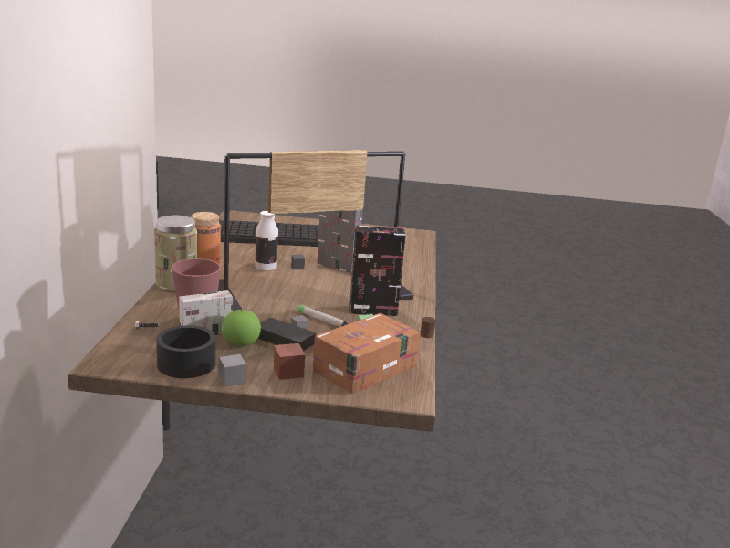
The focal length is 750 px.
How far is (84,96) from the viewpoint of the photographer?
1544 mm

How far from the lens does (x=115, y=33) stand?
1.663m

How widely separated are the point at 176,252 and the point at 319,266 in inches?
13.91

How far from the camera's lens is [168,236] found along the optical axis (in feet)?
4.716

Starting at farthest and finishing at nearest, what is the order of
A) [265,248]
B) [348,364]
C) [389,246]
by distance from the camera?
1. [265,248]
2. [389,246]
3. [348,364]

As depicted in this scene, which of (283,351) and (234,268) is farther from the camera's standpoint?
(234,268)

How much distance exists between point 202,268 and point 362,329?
0.343 meters

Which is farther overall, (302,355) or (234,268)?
(234,268)

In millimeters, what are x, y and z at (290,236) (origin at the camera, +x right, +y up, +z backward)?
(-180, 92, -1810)

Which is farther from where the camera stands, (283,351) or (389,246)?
(389,246)

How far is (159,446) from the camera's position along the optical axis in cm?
229.3

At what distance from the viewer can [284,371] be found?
1196 mm

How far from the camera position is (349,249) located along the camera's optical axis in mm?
1643

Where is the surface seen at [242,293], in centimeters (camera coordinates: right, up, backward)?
(-24.8, -4.0, -150.8)

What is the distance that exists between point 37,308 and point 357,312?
2.021 ft

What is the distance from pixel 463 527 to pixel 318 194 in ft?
3.888

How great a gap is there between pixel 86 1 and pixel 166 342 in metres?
0.758

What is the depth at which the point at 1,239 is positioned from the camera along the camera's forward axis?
128.7cm

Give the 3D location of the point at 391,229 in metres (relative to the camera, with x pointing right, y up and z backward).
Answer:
(0.049, 0.084, -1.421)

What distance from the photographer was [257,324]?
1281 mm

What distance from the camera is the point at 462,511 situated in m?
2.215

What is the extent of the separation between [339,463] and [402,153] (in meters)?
1.239

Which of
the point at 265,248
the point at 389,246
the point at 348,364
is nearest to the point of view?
the point at 348,364
